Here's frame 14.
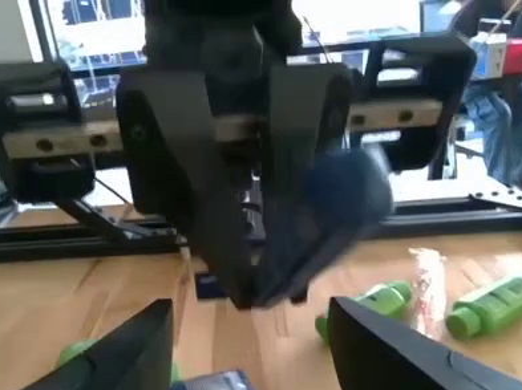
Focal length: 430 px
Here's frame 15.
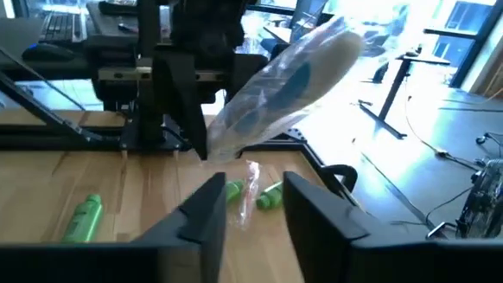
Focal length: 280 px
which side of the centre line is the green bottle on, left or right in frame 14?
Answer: right
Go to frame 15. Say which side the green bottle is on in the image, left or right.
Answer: left
